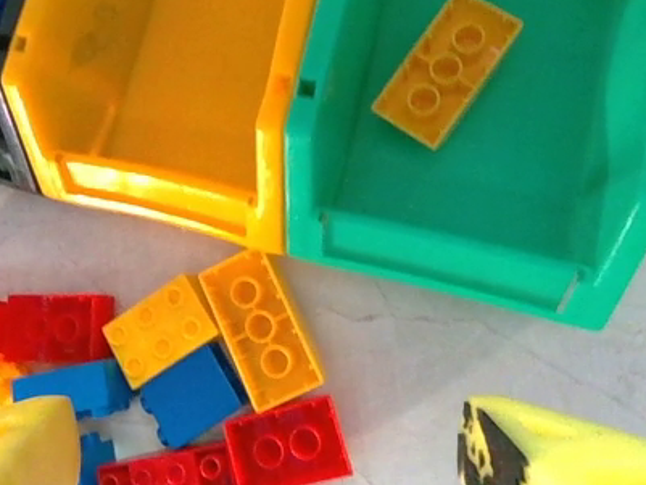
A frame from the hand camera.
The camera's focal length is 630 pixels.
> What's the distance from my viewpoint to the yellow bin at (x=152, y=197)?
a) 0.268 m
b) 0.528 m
a
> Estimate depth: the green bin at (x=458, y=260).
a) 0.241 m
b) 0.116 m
a
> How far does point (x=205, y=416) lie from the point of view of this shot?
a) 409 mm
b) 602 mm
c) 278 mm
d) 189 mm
c
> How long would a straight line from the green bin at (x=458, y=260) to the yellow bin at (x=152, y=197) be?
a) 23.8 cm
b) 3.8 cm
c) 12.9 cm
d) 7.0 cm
c
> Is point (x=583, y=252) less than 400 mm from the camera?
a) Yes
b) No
a
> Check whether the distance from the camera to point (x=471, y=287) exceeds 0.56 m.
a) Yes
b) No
b
